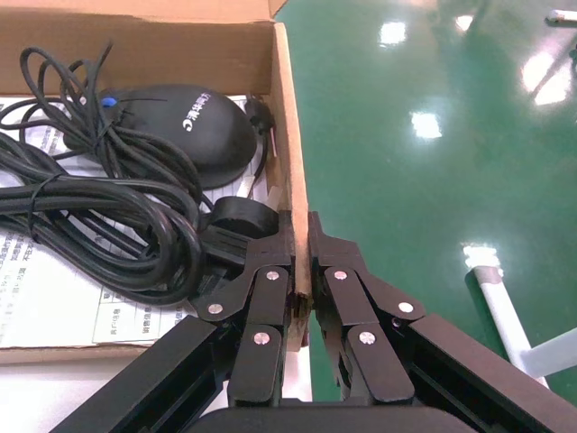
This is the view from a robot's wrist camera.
[request] Please report the distance between the lens and pixel x=401, y=320.
[reply] The distance from the camera to pixel x=401, y=320 is 0.096 meters.
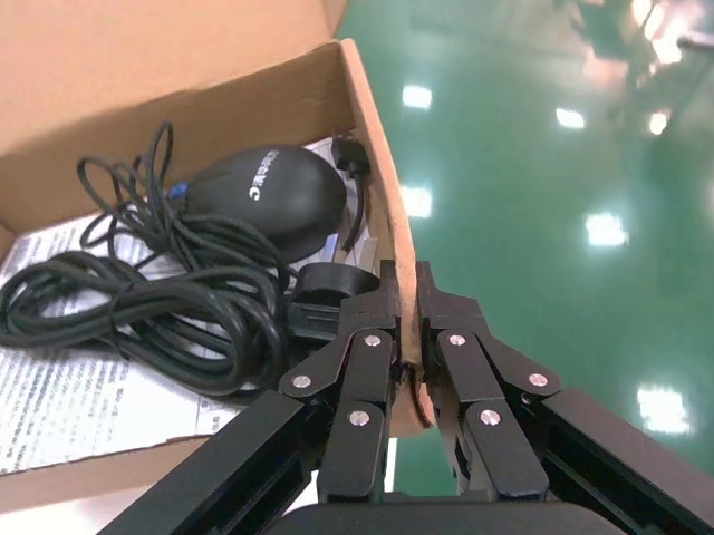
[request] Please report the distance between the lens and pixel x=356, y=400.
[reply] The distance from the camera to pixel x=356, y=400 is 0.092 meters.
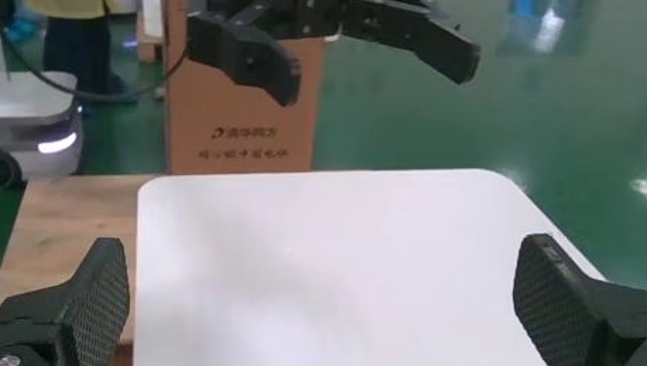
[request] Please report the distance between the lens and the tall brown carton located at x=243, y=115.
[reply] The distance from the camera to the tall brown carton located at x=243, y=115 is 1.880 meters.
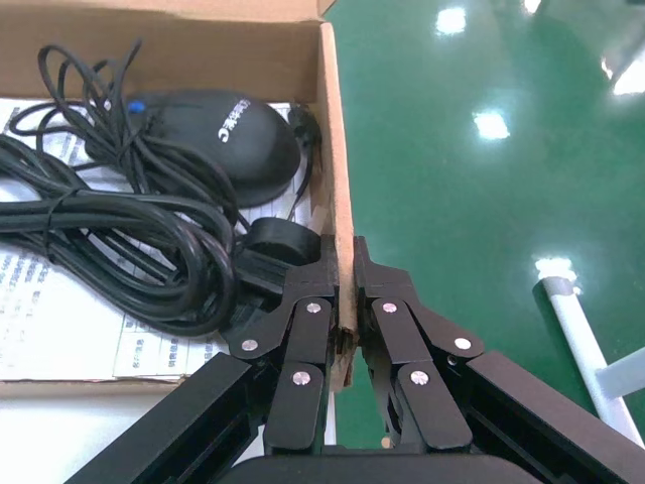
[request] Please report the distance between the lens and pixel x=260, y=331.
[reply] The distance from the camera to pixel x=260, y=331 is 0.105 meters.
